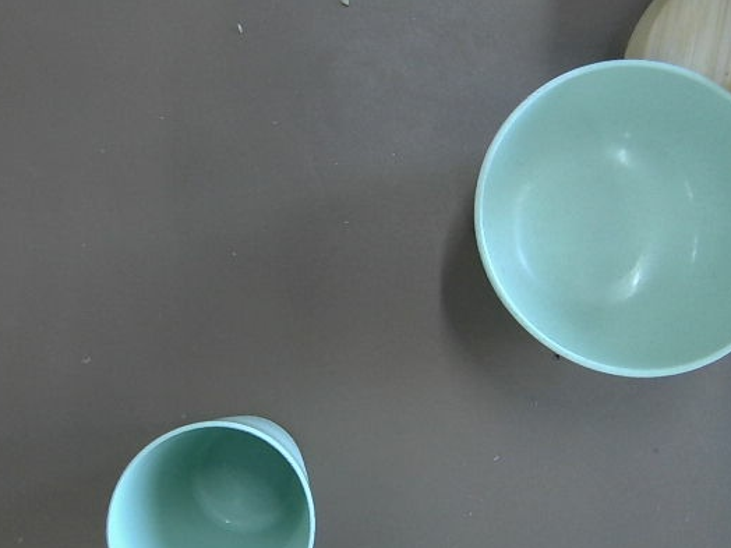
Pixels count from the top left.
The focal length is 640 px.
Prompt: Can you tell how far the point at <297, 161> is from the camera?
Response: 0.331 meters

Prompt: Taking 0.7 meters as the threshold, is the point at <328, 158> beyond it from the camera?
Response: no

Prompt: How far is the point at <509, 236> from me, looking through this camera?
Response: 0.317 meters

